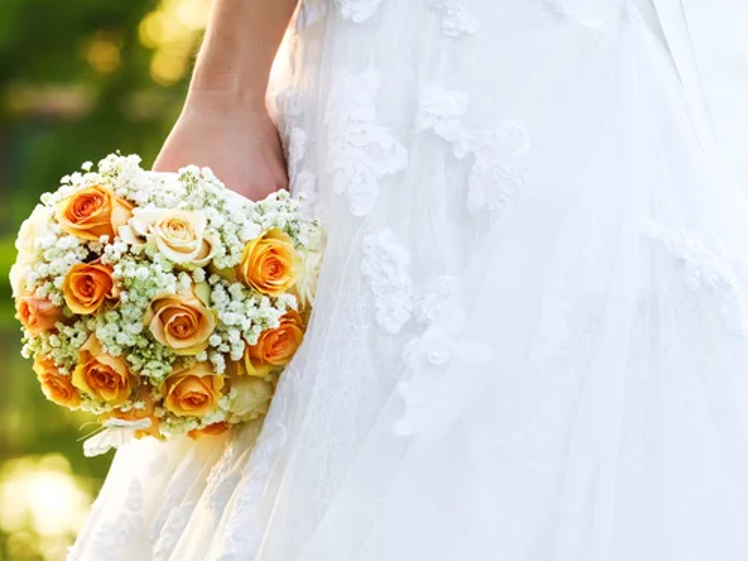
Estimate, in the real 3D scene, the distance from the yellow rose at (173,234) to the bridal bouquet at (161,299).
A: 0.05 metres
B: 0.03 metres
A
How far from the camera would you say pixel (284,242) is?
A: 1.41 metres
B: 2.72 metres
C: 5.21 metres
A
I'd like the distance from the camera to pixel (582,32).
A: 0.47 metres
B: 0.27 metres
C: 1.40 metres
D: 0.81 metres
C
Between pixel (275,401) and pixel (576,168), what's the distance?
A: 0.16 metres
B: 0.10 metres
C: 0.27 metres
C
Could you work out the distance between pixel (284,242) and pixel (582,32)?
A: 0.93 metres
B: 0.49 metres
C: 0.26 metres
C
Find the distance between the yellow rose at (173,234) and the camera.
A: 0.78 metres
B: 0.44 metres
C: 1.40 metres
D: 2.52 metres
C
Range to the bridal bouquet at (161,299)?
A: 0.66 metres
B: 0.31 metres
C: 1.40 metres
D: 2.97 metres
C
